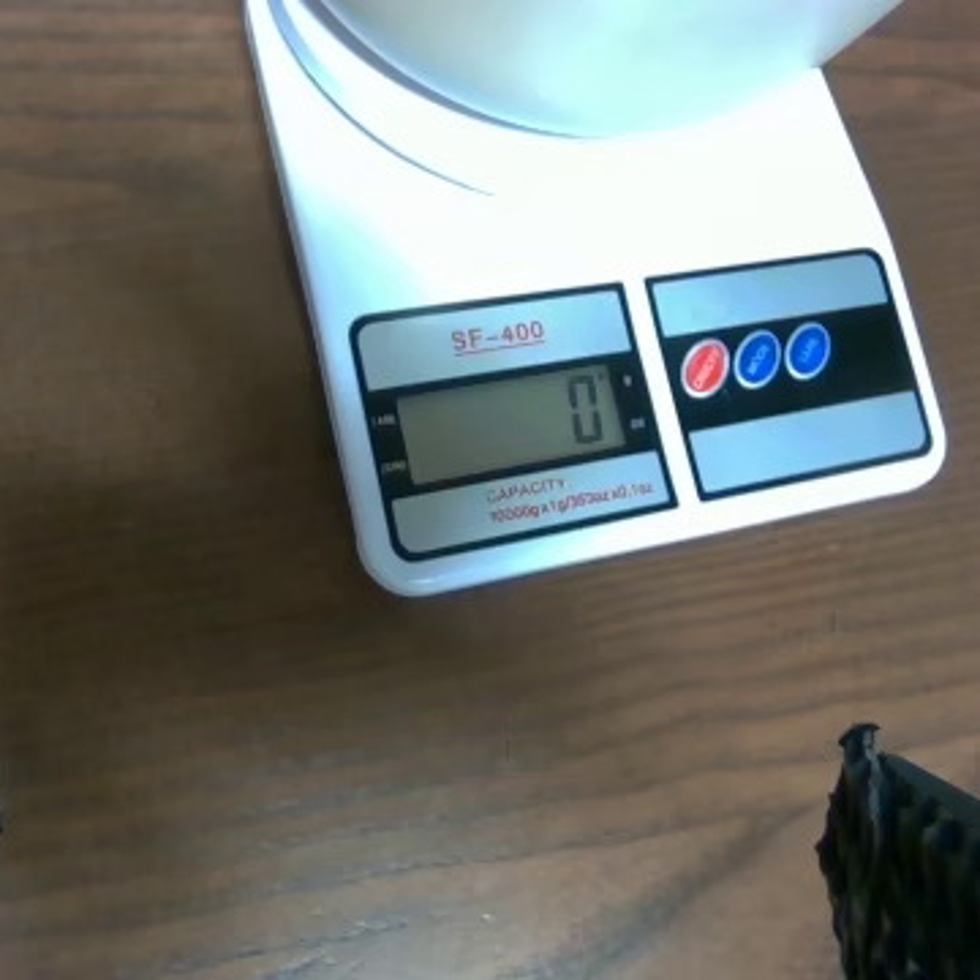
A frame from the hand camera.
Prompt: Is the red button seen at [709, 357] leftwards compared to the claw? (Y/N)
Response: N

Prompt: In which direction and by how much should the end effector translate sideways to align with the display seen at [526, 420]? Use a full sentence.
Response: The lateral shift required before the jaws line up with the display seen at [526, 420] is 26 mm right.

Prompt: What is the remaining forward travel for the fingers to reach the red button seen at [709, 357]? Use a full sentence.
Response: Counting only the direction the gripper points, the red button seen at [709, 357] is ahead of the jaw tips by 135 mm.

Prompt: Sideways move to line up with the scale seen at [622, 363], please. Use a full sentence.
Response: Compared with the fingertips, the scale seen at [622, 363] sits off to the side by 49 mm right.

